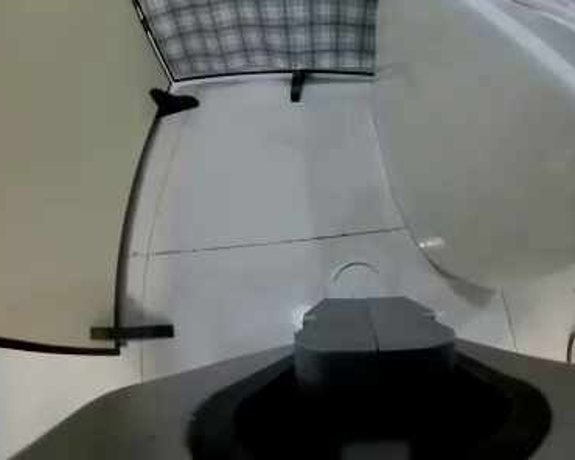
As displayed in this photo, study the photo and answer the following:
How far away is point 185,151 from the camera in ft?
2.16

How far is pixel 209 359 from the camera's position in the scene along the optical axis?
1.380ft

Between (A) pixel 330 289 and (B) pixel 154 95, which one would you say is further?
(B) pixel 154 95

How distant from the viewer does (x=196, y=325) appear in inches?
17.88

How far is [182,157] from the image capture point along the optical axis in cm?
65.2

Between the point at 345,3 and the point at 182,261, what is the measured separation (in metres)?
0.75

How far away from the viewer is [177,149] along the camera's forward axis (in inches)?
26.30

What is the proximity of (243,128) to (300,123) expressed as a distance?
16.6 centimetres

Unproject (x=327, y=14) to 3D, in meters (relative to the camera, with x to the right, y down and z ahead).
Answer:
(0.067, -0.583, 0.491)

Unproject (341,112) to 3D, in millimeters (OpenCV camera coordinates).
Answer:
(140, -340, 615)

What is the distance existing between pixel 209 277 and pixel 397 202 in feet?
1.41

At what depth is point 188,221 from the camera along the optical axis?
1.838 feet

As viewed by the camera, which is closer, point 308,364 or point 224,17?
point 308,364

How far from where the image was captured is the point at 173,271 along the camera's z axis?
511 millimetres

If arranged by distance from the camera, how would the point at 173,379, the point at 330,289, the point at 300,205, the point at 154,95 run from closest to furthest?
1. the point at 173,379
2. the point at 330,289
3. the point at 300,205
4. the point at 154,95

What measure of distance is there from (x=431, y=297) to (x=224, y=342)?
1.301 ft

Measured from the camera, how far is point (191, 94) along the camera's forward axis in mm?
776

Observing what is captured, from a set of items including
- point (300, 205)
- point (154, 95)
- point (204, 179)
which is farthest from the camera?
point (154, 95)

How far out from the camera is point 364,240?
45.7 cm

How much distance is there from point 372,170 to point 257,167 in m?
0.28

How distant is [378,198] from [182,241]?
451 mm

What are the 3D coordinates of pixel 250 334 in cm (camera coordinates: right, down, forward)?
(-7.2, 19.0, 42.6)

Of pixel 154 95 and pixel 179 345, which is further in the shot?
pixel 154 95
